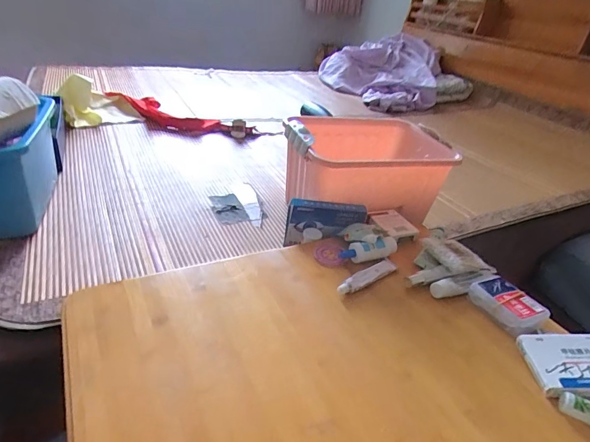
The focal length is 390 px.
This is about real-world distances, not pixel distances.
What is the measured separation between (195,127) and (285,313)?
805 mm

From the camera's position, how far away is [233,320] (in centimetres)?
48.2

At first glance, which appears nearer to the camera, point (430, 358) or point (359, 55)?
point (430, 358)

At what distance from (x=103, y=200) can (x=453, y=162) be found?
2.237 ft

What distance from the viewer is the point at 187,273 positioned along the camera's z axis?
0.546 meters

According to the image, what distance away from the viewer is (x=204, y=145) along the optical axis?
3.590 feet

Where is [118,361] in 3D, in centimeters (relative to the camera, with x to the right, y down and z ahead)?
(-18.7, 14.9, 41.4)

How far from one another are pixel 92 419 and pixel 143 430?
4.8 centimetres

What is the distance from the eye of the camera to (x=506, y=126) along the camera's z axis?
5.479ft

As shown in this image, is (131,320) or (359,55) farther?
(359,55)

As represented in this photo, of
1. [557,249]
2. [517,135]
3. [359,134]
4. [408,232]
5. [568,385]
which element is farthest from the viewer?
[517,135]

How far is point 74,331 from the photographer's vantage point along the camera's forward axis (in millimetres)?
441

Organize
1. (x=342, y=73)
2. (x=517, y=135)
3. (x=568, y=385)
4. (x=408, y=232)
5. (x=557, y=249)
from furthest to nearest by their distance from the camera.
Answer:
1. (x=342, y=73)
2. (x=517, y=135)
3. (x=557, y=249)
4. (x=408, y=232)
5. (x=568, y=385)

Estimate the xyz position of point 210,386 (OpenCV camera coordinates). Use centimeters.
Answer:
(-8.7, 17.0, 40.1)

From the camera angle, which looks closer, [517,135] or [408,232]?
[408,232]

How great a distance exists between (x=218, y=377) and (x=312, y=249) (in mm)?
268

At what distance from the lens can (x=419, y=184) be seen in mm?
702

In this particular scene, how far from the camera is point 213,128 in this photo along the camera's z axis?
44.39 inches

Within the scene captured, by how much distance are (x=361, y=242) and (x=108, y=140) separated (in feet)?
2.559

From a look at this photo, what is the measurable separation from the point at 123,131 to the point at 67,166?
0.262 m

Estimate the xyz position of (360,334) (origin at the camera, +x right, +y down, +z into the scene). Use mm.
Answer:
(79, 139, 476)

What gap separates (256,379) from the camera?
412mm

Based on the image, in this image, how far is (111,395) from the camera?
0.379 m
